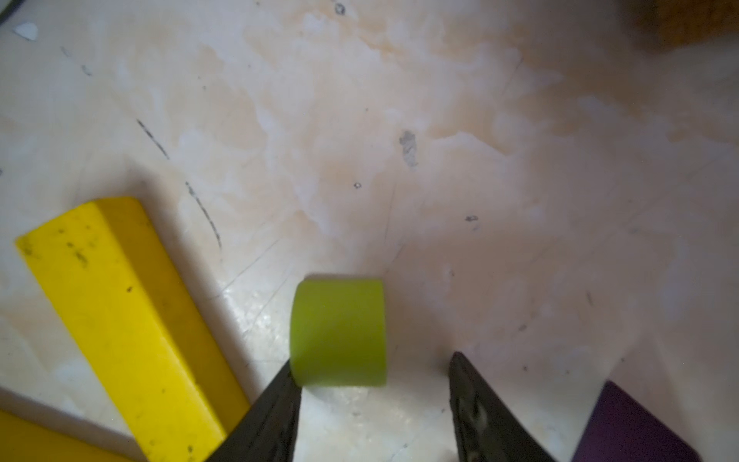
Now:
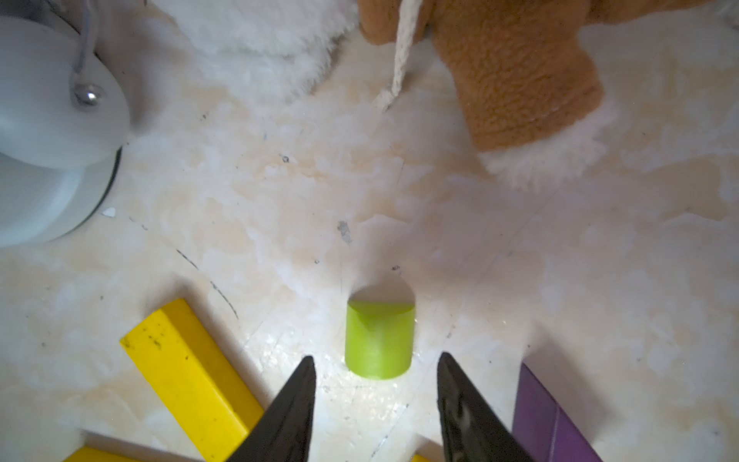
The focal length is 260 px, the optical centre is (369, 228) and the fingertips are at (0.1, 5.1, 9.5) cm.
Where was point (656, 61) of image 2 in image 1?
out of view
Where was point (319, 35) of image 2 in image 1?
out of view
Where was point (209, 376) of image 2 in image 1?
[163, 325]
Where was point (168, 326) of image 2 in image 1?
[104, 233]
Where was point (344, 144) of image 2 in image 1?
[438, 7]
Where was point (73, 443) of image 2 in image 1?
out of view
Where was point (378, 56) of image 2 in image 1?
out of view
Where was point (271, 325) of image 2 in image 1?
[270, 267]
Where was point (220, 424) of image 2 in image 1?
[170, 398]
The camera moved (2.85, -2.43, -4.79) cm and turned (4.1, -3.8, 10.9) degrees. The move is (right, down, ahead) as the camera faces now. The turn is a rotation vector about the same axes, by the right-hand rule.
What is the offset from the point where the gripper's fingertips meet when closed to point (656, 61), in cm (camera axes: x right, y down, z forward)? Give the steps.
Match in image 1: out of view, so can't triangulate
Depth by eye ≈ 12.9 cm
Right of the camera ≈ 14.3 cm
Down from the camera ≈ -7.8 cm
From the fingertips = (right, down, depth) - fingertips = (14.3, -7.8, 12.9) - (0.1, 5.1, 9.5) = (14.2, -12.9, 3.4) cm
Between the fingers? no
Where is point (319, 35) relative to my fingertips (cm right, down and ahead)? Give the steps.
Match in image 1: out of view, so can't triangulate
Depth by eye ≈ 10.8 cm
Right of the camera ≈ -2.1 cm
Down from the camera ≈ -7.5 cm
From the fingertips = (right, down, depth) - fingertips = (-2.1, -7.5, 10.8) - (0.1, 5.1, 9.5) = (-2.2, -12.6, 1.3) cm
Between the fingers? no
